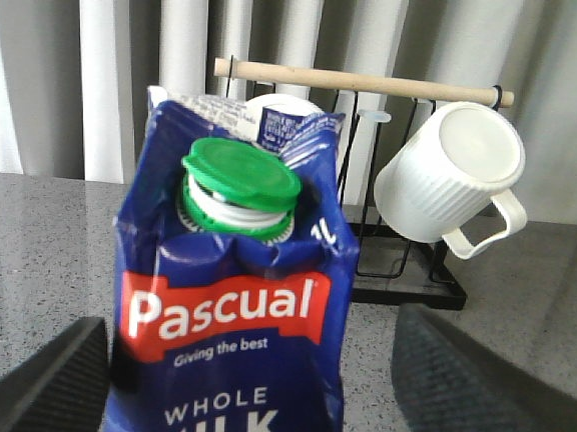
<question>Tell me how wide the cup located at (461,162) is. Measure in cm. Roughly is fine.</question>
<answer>10 centimetres</answer>
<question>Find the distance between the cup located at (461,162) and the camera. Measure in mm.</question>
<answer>350 millimetres</answer>
